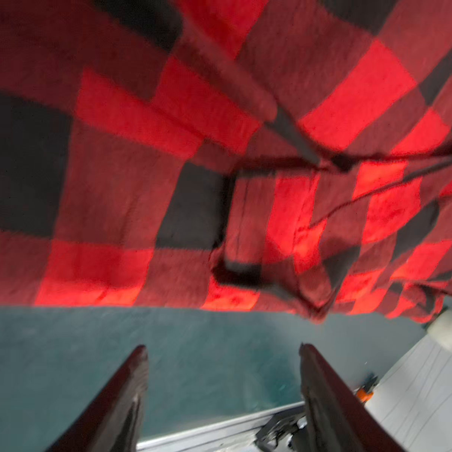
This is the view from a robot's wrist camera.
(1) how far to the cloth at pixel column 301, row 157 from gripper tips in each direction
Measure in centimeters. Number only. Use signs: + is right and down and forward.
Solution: [3.4, -6.2, 4.5]
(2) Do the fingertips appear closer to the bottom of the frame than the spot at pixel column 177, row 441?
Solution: no
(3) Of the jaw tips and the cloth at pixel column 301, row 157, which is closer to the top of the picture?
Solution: the cloth at pixel column 301, row 157
